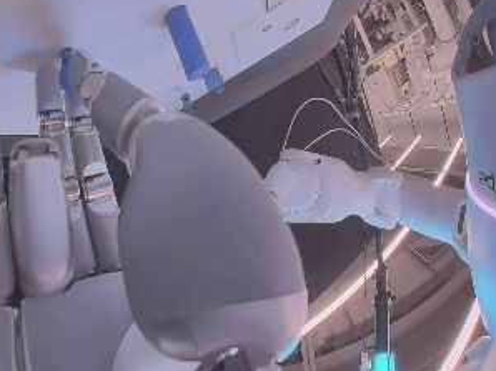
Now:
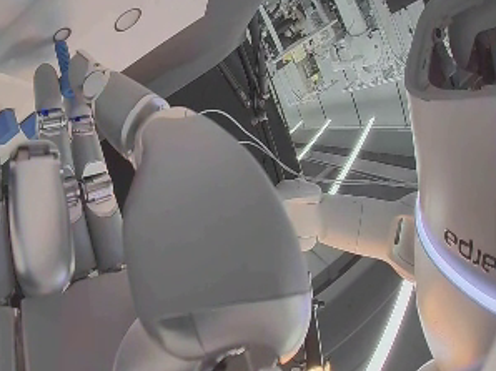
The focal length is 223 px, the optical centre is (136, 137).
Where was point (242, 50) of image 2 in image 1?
[337, 51]
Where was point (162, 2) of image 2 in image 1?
[306, 14]
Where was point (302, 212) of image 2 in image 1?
[385, 193]
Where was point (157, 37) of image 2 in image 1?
[294, 35]
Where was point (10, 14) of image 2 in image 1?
[257, 13]
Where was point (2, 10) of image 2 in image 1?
[256, 11]
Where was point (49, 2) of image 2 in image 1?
[272, 11]
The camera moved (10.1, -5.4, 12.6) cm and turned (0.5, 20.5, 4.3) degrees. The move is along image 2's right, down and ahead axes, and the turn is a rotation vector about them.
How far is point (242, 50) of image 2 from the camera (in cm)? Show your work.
Same point in image 1: (337, 51)
Lens distortion: too large to triangulate
Depth ≈ 68.6 cm
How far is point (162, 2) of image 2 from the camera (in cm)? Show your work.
Same point in image 1: (306, 14)
Lens distortion: too large to triangulate
Depth ≈ 16.8 cm
